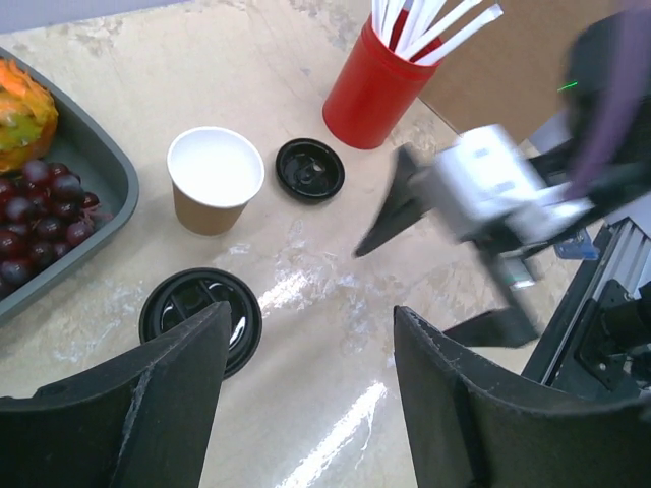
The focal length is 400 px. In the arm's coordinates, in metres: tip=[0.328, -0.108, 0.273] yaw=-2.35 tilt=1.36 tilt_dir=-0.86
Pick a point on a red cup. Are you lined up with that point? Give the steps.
Red cup: at (376, 86)
Where the gripper would land if it went straight down: (224, 403)
Gap right in the image ≈ 0.126 m
Gap up in the image ≈ 0.356 m
Image right, in the arm's axes = (cos(yaw), sin(yaw)) = (cos(-2.35), sin(-2.35)) = (-0.703, -0.711)
Image up, in the arm's axes = (-sin(yaw), cos(yaw)) = (0.711, -0.703)
Move = gap right × image right + gap up × image up = 0.126 × (-0.703, -0.711) + 0.356 × (0.711, -0.703) = (0.165, -0.340) m
Target = tip + move = (0.328, -0.108) + (0.165, -0.340) = (0.493, -0.448) m
Distance to move = √(0.165² + (-0.340)²) = 0.378 m
Lined up (within 0.02 m)? 0.378 ≥ 0.02, so no
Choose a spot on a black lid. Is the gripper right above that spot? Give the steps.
Black lid: at (310, 172)
Where the gripper would land if it went straight down: (224, 403)
Gap right in the image ≈ 0.072 m
Gap up in the image ≈ 0.282 m
Image right, in the arm's axes = (cos(yaw), sin(yaw)) = (cos(-2.35), sin(-2.35)) = (-0.703, -0.711)
Image up, in the arm's axes = (-sin(yaw), cos(yaw)) = (0.711, -0.703)
Move = gap right × image right + gap up × image up = 0.072 × (-0.703, -0.711) + 0.282 × (0.711, -0.703) = (0.150, -0.249) m
Target = tip + move = (0.328, -0.108) + (0.150, -0.249) = (0.478, -0.357) m
Distance to move = √(0.150² + (-0.249)²) = 0.291 m
Lined up (within 0.02 m)? 0.291 ≥ 0.02, so no
